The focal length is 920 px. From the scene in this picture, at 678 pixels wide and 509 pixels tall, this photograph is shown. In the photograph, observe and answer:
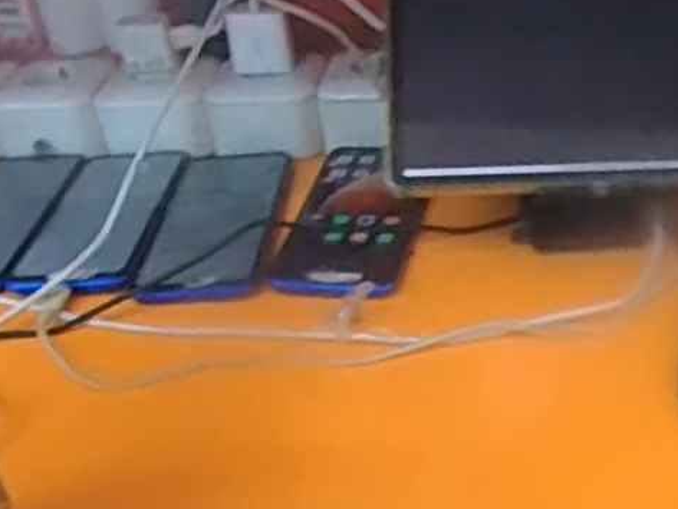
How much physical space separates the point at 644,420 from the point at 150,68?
17.29 inches

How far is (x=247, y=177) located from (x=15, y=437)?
1.041 feet

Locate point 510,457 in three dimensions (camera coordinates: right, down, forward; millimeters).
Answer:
(84, 98, 436)

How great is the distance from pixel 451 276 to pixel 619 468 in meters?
0.156

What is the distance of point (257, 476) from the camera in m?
0.435

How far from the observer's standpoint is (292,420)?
0.452m

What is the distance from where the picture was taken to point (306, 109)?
67.5 centimetres

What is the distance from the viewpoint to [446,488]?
0.432m

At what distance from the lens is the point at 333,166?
65.1cm

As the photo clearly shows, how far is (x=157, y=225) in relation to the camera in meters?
0.608

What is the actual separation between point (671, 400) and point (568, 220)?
159 millimetres

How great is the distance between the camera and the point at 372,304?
0.509 metres

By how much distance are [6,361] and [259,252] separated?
15.6 centimetres

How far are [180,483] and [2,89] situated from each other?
424 mm

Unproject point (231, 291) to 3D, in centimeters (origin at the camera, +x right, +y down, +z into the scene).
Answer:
(-6.1, 2.2, 55.4)

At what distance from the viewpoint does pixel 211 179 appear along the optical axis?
0.715 meters

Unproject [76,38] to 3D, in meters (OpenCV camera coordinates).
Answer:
(-0.216, -0.180, 0.800)

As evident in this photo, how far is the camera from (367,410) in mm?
457
